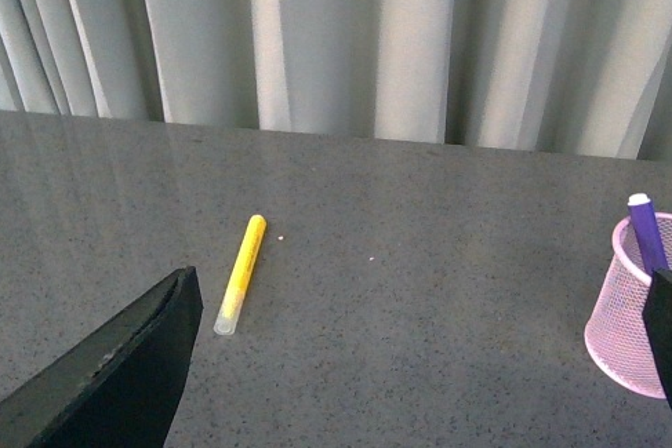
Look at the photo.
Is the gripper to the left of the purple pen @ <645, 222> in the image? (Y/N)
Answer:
Y.
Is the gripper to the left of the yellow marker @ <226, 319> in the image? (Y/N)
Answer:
N.
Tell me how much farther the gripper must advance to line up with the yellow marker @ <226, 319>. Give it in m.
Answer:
0.225 m.
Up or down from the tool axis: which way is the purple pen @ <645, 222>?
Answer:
Down.
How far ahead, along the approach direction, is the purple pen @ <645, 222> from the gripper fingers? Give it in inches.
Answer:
9.0 in.
